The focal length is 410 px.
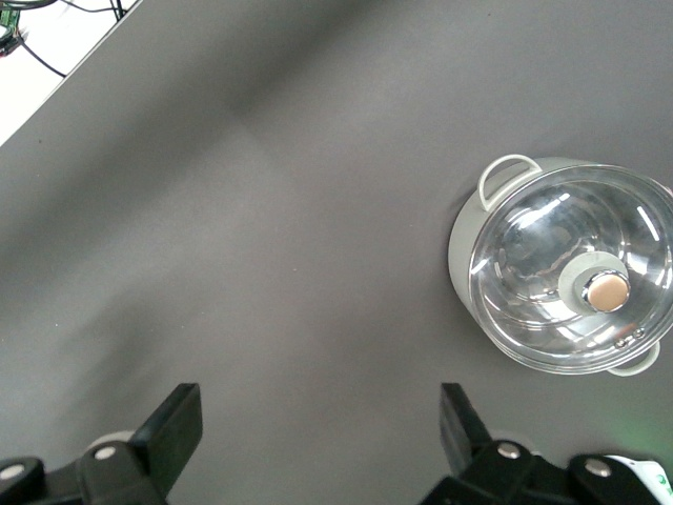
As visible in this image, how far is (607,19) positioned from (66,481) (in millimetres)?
664

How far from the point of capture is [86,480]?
0.096 m

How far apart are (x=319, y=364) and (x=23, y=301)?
0.484 m

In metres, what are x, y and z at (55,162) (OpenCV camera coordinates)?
(-0.417, -0.134, 0.592)

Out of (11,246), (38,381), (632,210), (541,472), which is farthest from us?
(38,381)

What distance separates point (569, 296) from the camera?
1.349 feet

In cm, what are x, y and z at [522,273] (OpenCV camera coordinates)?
(25.0, 2.6, 55.5)

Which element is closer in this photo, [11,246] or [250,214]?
[250,214]

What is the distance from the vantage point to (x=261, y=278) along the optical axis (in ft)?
1.996

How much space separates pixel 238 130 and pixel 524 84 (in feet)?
1.263

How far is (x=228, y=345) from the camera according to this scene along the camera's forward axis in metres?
0.638

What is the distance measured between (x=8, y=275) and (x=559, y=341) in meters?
0.806

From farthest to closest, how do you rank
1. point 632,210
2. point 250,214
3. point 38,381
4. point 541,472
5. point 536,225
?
point 38,381 > point 250,214 > point 536,225 > point 632,210 > point 541,472

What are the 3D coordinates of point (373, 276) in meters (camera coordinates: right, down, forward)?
(0.050, 0.032, 0.596)

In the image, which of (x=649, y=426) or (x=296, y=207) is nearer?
(x=296, y=207)

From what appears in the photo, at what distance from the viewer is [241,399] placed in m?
0.658

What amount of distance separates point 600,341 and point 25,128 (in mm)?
817

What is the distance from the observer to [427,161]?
554 mm

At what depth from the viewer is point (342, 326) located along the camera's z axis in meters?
0.618

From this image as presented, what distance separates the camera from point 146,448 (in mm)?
114

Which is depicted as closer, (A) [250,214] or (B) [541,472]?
(B) [541,472]

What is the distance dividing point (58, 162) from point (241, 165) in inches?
10.83

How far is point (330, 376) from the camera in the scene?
0.638 meters
